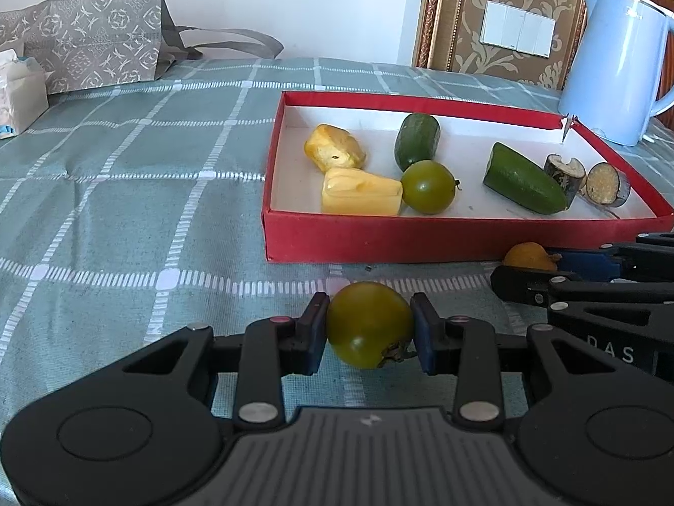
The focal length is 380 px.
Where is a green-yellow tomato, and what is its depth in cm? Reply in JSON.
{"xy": [369, 324], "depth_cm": 12.8}
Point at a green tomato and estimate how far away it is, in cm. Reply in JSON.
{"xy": [428, 187], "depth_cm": 22.9}
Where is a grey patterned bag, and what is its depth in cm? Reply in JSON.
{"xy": [84, 42], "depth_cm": 35.3}
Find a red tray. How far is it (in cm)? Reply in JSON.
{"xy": [425, 236], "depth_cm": 19.4}
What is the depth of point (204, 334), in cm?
8.8
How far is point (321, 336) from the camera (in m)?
0.117
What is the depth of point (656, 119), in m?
0.716
